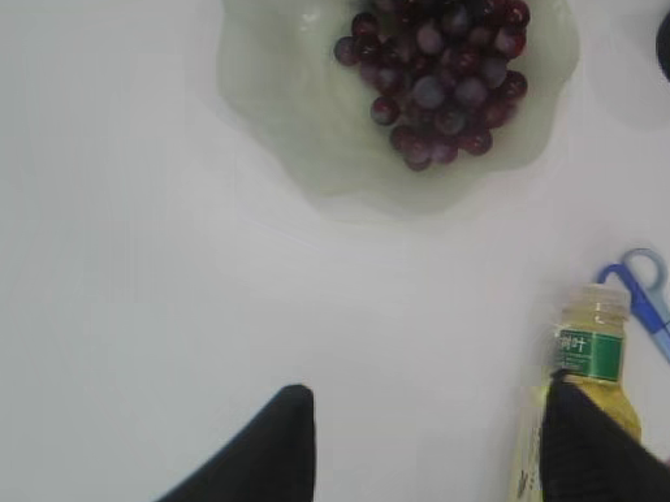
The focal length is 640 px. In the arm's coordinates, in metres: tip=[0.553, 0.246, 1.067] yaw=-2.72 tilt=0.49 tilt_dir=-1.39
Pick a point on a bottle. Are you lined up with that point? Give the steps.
Bottle: at (591, 330)
Spot straight below the gripper: (364, 356)
Offset right in the image ≈ 0.137 m
Offset up in the image ≈ 0.019 m
Image right, in the arm's axes = (cos(yaw), sin(yaw)) = (cos(-2.72), sin(-2.72)) = (-0.912, -0.409)
Image up, in the arm's axes = (-sin(yaw), cos(yaw)) = (0.409, -0.912)
Move = offset right × image right + offset up × image up = 0.137 × (-0.912, -0.409) + 0.019 × (0.409, -0.912) = (-0.117, -0.073) m
New position = tip + move = (0.553, 0.246) + (-0.117, -0.073) = (0.436, 0.173) m
Length of the move = √((-0.117)² + (-0.073)²) = 0.138 m
Lined up (within 0.02 m)? 0.138 ≥ 0.02, so no
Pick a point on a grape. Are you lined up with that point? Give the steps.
Grape: at (429, 94)
Spot straight below the gripper: (364, 356)
Offset right in the image ≈ 0.032 m
Offset up in the image ≈ 0.155 m
Image right, in the arm's axes = (cos(yaw), sin(yaw)) = (cos(-2.72), sin(-2.72)) = (-0.912, -0.409)
Image up, in the arm's axes = (-sin(yaw), cos(yaw)) = (0.409, -0.912)
Move = offset right × image right + offset up × image up = 0.032 × (-0.912, -0.409) + 0.155 × (0.409, -0.912) = (0.034, -0.154) m
New position = tip + move = (0.553, 0.246) + (0.034, -0.154) = (0.587, 0.092) m
Length of the move = √(0.034² + (-0.154)²) = 0.158 m
Lined up (within 0.02 m)? 0.158 ≥ 0.02, so no
